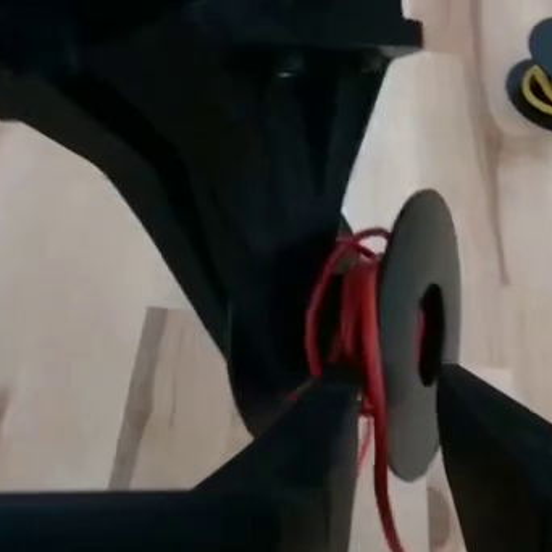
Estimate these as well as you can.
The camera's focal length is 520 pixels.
<question>How far do the arm's fingertips sit from the small black round spool at [418, 289]? I need it in millimetres.</question>
<answer>Approx. 20 mm.</answer>
